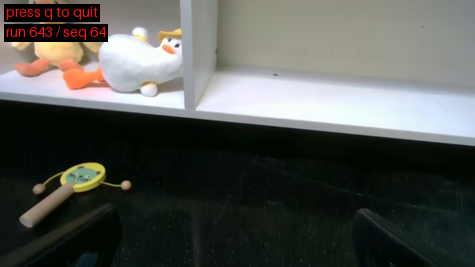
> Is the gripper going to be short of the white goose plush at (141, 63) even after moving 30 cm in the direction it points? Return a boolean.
False
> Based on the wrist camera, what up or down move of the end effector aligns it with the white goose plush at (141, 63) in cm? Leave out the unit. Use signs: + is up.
+0.6
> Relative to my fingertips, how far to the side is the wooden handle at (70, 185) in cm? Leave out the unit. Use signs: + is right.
-20.4
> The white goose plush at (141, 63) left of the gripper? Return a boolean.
True
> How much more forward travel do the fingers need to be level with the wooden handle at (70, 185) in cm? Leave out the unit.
15.3
